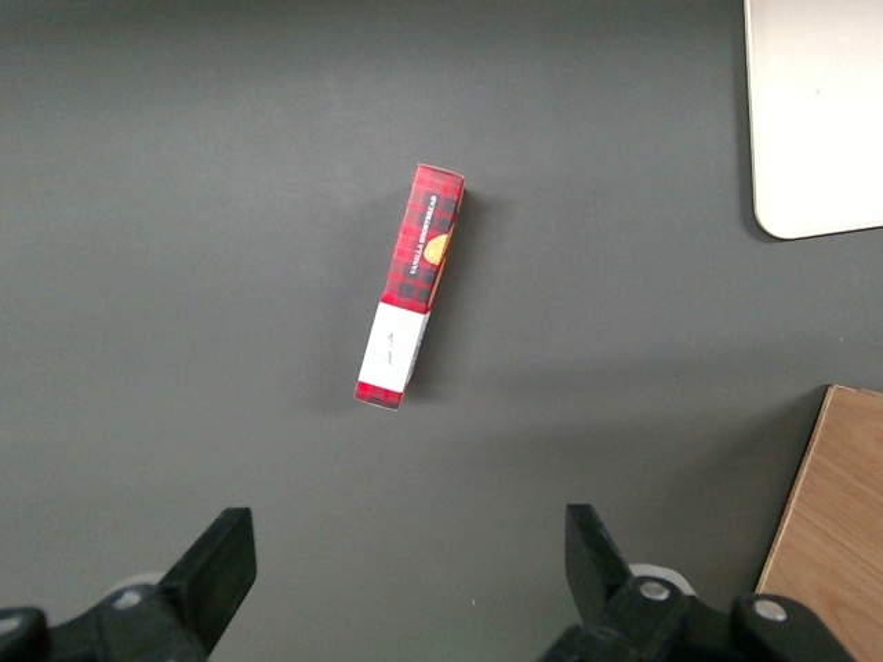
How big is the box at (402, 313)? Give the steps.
True size: about 21.1 cm
Endpoints: (377, 404), (443, 169)
Size in pixels = sqrt((443 - 377)^2 + (404 - 169)^2) = 244 px
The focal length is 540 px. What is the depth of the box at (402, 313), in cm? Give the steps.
Distance from the camera = focal length * true size / size in pixels = 540 * 21.1 / 244 = 46.7 cm
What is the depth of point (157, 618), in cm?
9.7
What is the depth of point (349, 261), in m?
0.557
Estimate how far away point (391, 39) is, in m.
0.519
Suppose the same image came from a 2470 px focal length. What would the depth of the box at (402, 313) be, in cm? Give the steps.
Distance from the camera = focal length * true size / size in pixels = 2470 * 21.1 / 244 = 213.6 cm
